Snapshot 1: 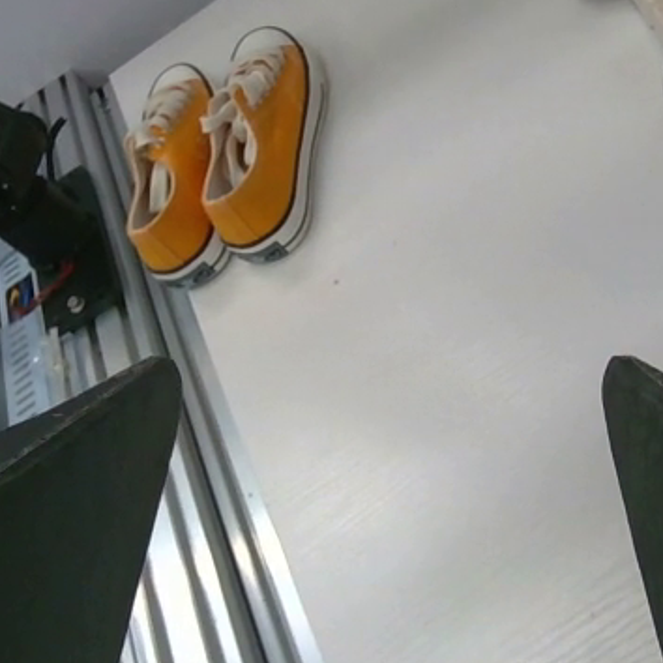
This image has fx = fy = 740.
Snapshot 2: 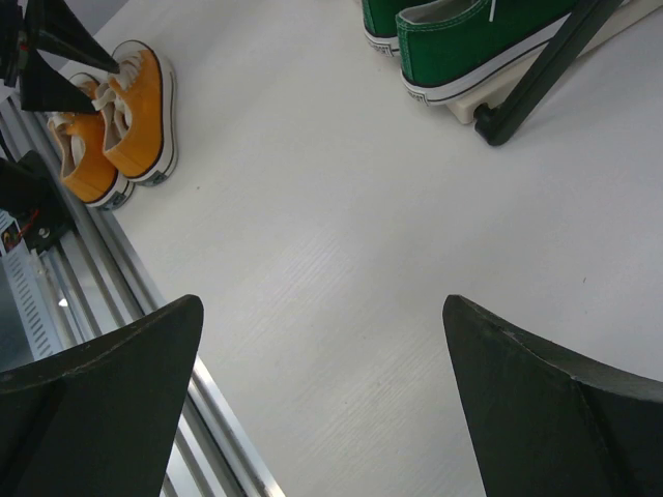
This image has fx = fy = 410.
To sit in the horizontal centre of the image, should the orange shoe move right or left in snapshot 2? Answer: Right
